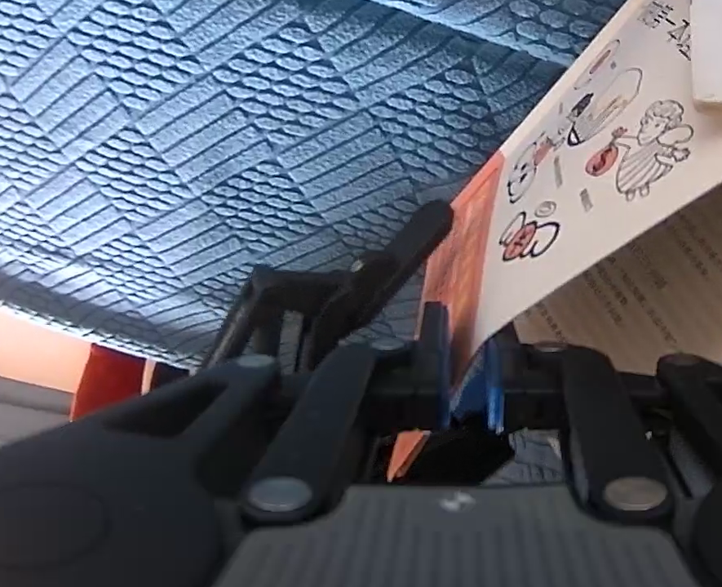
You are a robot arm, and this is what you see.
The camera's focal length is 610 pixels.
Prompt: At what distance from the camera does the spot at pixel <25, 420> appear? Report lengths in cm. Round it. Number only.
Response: 301

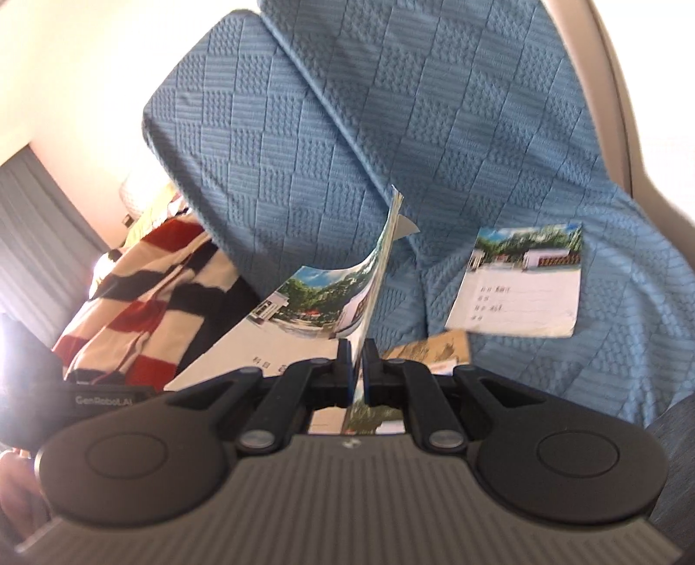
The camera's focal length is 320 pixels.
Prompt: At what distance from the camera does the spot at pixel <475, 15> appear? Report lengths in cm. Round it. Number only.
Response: 30

